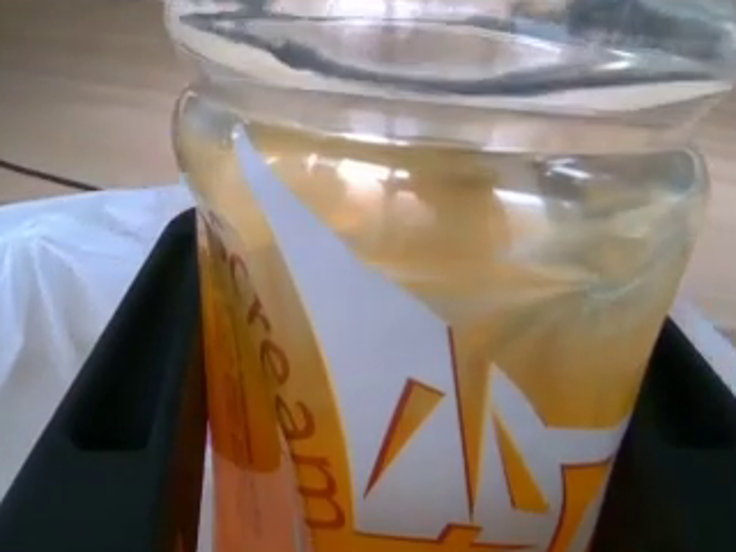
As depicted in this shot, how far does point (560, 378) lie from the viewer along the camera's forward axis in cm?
7.8

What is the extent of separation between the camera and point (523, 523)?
0.084 meters

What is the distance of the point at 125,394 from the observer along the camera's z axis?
0.087m

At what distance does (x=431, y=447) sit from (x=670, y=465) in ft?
0.081

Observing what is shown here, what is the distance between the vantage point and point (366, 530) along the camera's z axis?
0.084m

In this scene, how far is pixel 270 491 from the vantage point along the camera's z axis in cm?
8.9

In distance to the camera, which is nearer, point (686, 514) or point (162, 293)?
point (686, 514)

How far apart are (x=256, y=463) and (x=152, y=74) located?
1.147ft

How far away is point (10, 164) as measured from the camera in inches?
17.53

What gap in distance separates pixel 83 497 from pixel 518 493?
44mm

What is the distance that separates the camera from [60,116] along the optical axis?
1.383 ft

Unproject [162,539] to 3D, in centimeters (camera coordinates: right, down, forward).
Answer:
(-2.0, 2.5, 7.2)

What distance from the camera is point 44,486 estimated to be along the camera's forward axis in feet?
0.239

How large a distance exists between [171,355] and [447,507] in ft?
0.121

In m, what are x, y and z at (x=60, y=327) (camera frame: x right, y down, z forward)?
(-0.073, 0.012, 0.177)

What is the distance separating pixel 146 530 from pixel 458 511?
3.3 centimetres

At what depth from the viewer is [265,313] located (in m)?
0.079

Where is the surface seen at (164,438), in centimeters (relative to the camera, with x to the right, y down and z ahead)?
(-2.2, 1.7, 8.0)
